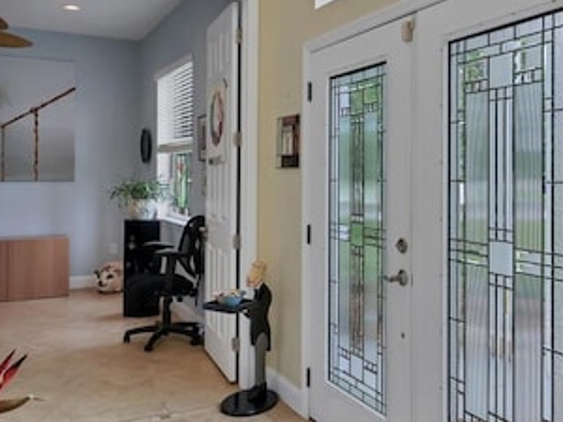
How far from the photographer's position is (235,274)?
3.72m

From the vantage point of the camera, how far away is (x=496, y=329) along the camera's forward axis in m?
1.98

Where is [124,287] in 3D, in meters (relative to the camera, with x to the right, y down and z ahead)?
(-1.48, 0.71, 5.62)

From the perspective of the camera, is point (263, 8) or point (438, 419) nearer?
point (438, 419)

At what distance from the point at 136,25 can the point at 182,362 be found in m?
3.93

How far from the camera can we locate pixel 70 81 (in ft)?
22.4

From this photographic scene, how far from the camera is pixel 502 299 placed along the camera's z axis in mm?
1958

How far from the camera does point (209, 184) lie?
4.23m

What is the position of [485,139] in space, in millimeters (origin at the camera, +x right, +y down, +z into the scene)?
(719, -254, 1992)

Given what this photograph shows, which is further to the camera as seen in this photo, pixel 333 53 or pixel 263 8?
pixel 263 8

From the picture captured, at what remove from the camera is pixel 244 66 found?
3.55 m

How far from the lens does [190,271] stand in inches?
188

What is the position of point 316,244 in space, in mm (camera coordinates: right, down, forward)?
(188, 172, 3058)

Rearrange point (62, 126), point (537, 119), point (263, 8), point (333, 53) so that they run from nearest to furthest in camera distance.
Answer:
point (537, 119) < point (333, 53) < point (263, 8) < point (62, 126)

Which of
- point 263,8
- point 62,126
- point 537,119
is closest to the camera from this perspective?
point 537,119

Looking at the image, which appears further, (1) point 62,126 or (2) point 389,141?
(1) point 62,126

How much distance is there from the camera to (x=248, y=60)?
3524 millimetres

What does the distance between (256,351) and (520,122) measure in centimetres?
220

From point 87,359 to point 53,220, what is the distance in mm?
2956

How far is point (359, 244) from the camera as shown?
2.75m

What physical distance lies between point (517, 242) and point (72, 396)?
284 cm

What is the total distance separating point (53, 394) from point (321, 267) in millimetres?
1902

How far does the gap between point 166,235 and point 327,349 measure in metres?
3.36
